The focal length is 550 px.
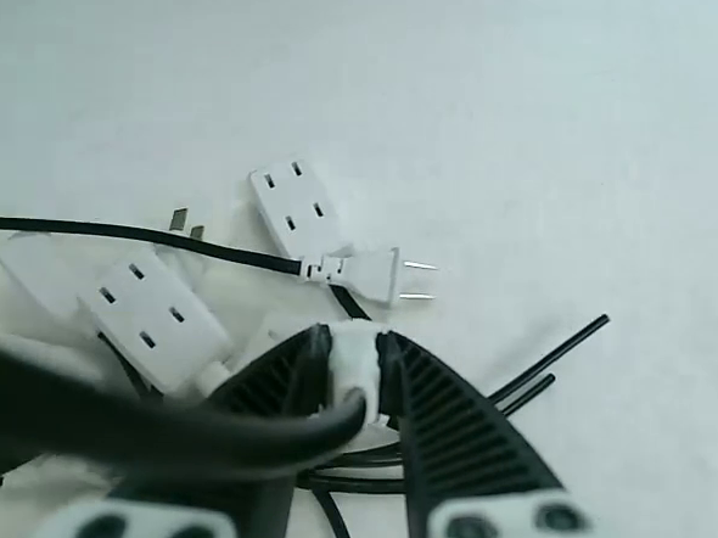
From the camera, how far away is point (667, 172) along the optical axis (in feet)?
0.772

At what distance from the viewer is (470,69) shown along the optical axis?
0.898ft

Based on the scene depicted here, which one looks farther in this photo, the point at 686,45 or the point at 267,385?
the point at 686,45

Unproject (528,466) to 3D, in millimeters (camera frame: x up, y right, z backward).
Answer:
(-32, 27, -87)

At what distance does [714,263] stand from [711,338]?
3.3 centimetres

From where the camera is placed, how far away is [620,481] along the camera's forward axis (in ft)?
0.603

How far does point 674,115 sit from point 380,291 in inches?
6.29

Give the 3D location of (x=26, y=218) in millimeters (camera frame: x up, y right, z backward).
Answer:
(23, -153, -259)

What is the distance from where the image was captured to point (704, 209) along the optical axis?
0.740 feet

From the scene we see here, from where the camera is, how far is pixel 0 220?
258mm

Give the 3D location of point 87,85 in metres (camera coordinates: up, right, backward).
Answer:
(0.096, -0.143, -0.296)

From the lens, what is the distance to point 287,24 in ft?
0.992

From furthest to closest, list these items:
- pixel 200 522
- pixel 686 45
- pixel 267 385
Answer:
pixel 686 45 > pixel 267 385 > pixel 200 522

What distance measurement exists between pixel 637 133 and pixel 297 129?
157mm

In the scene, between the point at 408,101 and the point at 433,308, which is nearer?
the point at 433,308

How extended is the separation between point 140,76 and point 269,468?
269 millimetres

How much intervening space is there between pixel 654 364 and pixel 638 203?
0.070m

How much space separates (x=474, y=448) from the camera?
0.093 meters

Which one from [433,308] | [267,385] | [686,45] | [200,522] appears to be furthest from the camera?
[686,45]

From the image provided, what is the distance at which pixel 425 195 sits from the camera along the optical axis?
0.799 feet

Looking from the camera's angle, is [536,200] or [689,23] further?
[689,23]

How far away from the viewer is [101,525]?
7.3cm

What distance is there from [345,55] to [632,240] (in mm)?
168
